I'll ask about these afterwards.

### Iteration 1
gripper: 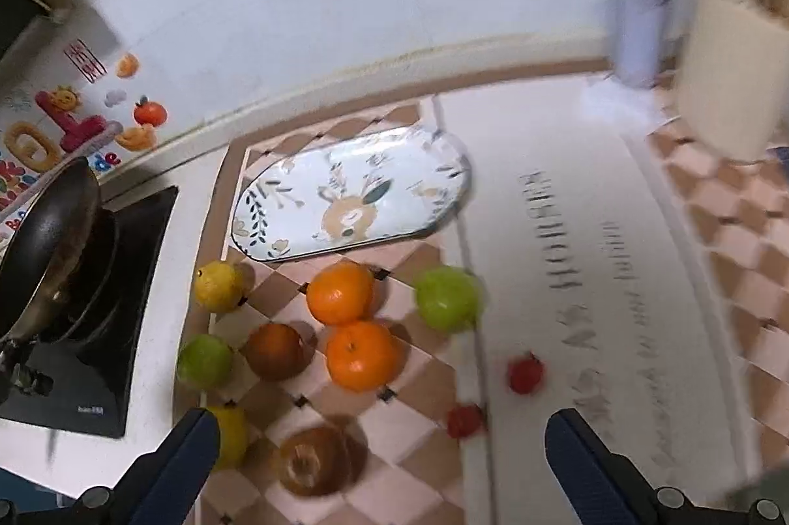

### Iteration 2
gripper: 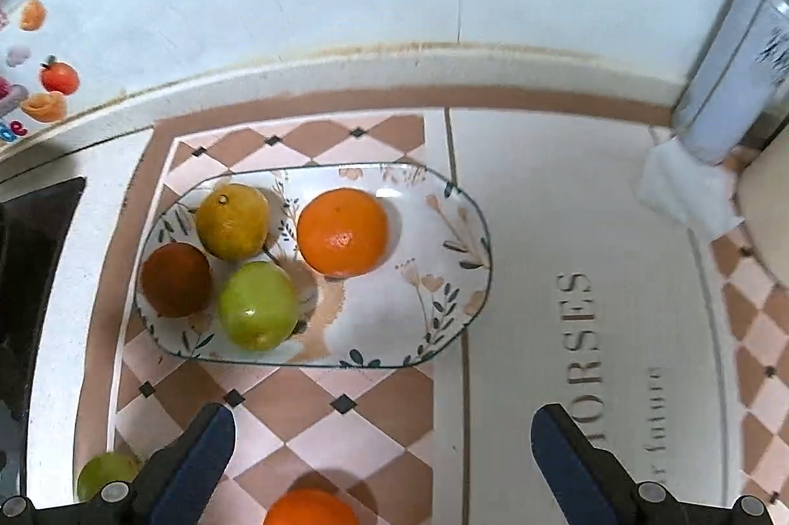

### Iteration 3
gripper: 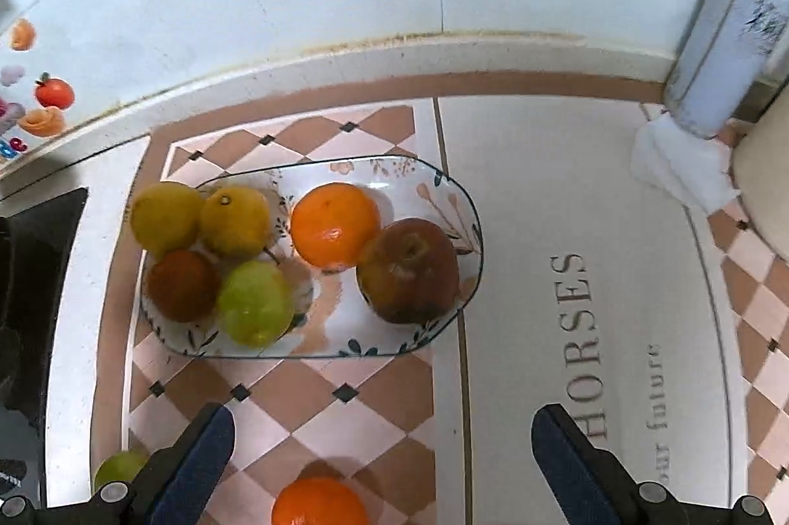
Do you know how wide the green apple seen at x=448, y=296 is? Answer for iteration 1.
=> I'd put it at 56 mm.
